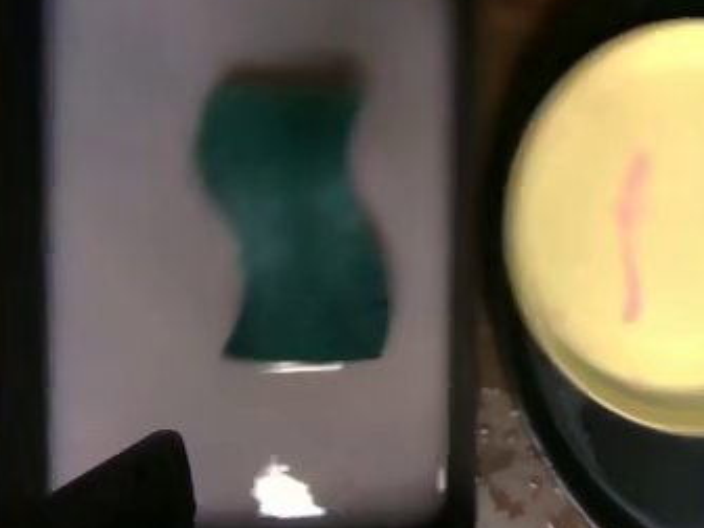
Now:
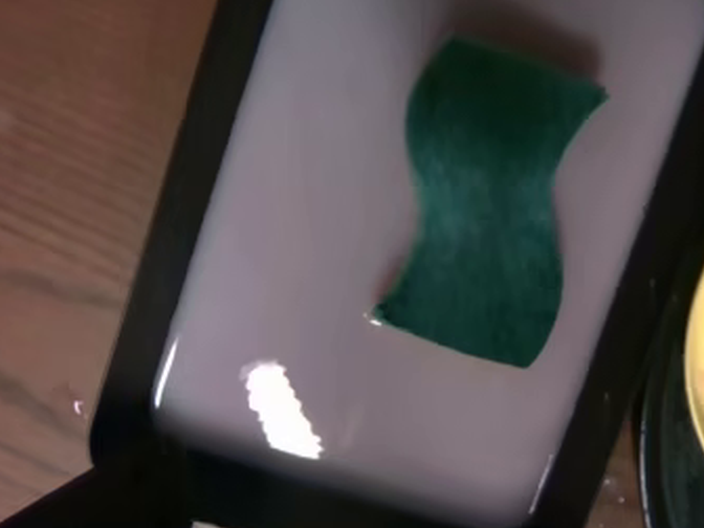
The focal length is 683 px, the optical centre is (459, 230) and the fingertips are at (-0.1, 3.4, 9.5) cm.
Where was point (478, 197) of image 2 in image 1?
[282, 221]
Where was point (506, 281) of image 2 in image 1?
[328, 287]
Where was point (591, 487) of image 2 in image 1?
[471, 443]
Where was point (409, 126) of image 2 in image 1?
[208, 182]
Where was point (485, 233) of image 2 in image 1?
[297, 251]
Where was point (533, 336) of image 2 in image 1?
[372, 326]
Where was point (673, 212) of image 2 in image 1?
[468, 177]
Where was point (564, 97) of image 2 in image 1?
[333, 109]
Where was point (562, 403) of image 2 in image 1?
[436, 377]
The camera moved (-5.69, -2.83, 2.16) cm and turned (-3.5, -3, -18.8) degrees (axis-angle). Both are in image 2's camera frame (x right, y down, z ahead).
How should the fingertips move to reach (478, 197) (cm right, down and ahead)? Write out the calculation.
Match in image 1: (282, 221)
Lens distortion: small
Corrected for the turn = (282, 221) rotated by (3.5, 3, 18.8) degrees = (337, 130)
Disparity in x = 337 - 478 = -141 px
Pixels from centre = 337 - 459 = -122 px
Depth = (focal length * move right - pixels from centre * move ahead) / disparity = (683 * (-5.69) - (-122) * 2.16) / (-141) = (-3886.27 - (-263.52)) / (-141) = -3622.75 / (-141) = 25.7 cm
Right of the camera = (x - centre x) * depth / focal length = (478 - 459) * 25.7 / 683 = 0.7 cm
Down from the camera = (y - centre y) * depth / focal length = (197 - 230) * 25.7 / 683 = -1.2 cm
Offset = (right, down, depth) - fingertips = (0.7, -1.2, 25.7) - (-0.1, 3.4, 9.5) = (0.8, -4.6, 16.2) cm
If I closed now, would that point be between the fingertips? no
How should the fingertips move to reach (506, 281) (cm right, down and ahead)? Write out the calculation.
Match in image 1: (328, 287)
Lens distortion: small
Corrected for the turn = (328, 287) rotated by (3.5, 3, 18.8) degrees = (360, 207)
Disparity in x = 360 - 506 = -146 px
Pixels from centre = 360 - 459 = -99 px
Depth = (focal length * move right - pixels from centre * move ahead) / disparity = (683 * (-5.69) - (-99) * 2.16) / (-146) = (-3886.27 - (-213.84)) / (-146) = -3672.43 / (-146) = 25.2 cm
Right of the camera = (x - centre x) * depth / focal length = (506 - 459) * 25.2 / 683 = 1.7 cm
Down from the camera = (y - centre y) * depth / focal length = (281 - 230) * 25.2 / 683 = 1.9 cm
Offset = (right, down, depth) - fingertips = (1.7, 1.9, 25.2) - (-0.1, 3.4, 9.5) = (1.8, -1.5, 15.7) cm
If I closed now, would that point be between the fingertips? no
